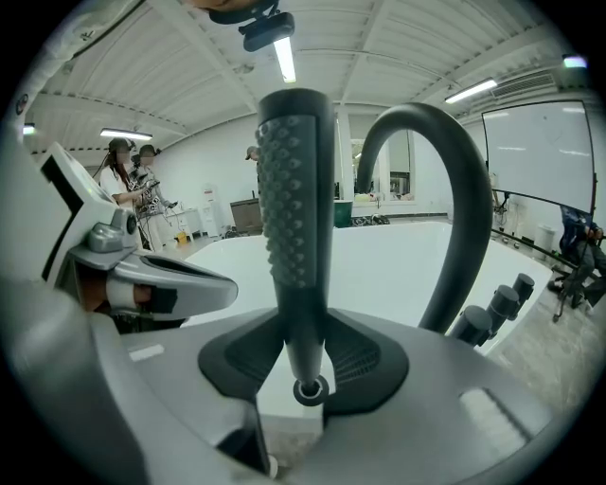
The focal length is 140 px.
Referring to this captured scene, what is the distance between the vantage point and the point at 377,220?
7.884 feet

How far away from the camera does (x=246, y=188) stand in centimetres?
295.0

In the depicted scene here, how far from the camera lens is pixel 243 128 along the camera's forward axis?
8.241ft

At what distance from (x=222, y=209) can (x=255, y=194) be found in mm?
921

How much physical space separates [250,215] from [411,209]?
11.962 feet

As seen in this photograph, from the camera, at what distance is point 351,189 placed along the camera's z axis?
2978 millimetres

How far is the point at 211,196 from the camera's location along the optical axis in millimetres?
2892

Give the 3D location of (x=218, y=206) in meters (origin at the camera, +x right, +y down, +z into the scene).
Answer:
(-2.081, -0.795, 3.050)

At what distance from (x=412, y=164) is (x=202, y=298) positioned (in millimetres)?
4145

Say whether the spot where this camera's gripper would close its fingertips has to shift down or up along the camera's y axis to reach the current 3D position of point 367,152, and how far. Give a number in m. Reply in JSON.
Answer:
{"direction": "up", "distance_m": 0.166}

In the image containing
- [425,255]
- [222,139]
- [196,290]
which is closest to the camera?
[196,290]

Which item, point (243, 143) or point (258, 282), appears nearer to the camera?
point (258, 282)

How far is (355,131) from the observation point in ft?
8.497

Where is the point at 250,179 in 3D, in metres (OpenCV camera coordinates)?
(-1.218, -1.336, 2.890)

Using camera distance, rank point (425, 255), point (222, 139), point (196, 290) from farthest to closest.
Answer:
point (222, 139), point (425, 255), point (196, 290)

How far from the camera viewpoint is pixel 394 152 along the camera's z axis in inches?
107.21

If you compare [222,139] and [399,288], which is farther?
[222,139]

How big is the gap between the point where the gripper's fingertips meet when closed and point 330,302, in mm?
756

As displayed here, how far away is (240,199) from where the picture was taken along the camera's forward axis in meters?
3.028

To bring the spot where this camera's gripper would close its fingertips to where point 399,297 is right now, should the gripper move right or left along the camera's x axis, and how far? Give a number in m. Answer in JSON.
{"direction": "right", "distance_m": 0.559}

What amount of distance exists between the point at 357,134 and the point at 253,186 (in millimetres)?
2559

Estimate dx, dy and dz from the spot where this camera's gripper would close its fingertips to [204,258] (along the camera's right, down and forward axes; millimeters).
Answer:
(-498, 35, 522)

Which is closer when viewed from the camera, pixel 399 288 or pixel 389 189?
pixel 399 288

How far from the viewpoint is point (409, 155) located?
8.899ft

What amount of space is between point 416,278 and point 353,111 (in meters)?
3.448

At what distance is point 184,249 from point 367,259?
3.432 metres

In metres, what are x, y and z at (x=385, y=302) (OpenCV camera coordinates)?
(0.467, 0.365, 0.742)
